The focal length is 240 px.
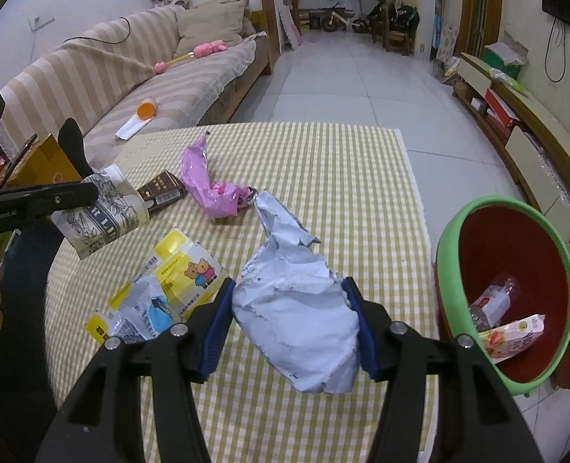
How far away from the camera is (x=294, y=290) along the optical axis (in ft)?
0.302

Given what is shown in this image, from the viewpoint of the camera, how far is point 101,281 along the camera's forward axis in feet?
0.756

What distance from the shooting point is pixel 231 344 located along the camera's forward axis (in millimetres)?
189

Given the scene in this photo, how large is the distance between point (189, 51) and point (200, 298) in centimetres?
156.4

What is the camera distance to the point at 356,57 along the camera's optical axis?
6.166 feet

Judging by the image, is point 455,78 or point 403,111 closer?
point 403,111

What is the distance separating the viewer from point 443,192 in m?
0.818

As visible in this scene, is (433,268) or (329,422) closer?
(329,422)

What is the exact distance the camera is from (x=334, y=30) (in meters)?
2.979

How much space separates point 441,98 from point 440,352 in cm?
196.6

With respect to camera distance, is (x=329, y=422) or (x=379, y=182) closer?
(x=329, y=422)

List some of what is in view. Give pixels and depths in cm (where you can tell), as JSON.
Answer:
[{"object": "crumpled pale blue-white bag", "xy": [294, 313], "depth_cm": 8.8}, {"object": "bottle", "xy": [492, 301]}, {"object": "snack packet", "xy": [512, 332]}]

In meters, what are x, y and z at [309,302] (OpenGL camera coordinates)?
(0.010, -0.028, -0.091)

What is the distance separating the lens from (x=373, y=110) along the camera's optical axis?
1.200m

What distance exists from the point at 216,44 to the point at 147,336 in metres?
1.502

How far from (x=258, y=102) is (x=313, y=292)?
1.531 metres

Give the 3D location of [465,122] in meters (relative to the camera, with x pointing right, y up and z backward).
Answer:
(1.186, 0.704, -1.114)

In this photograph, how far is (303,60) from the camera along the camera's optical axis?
1.863 metres
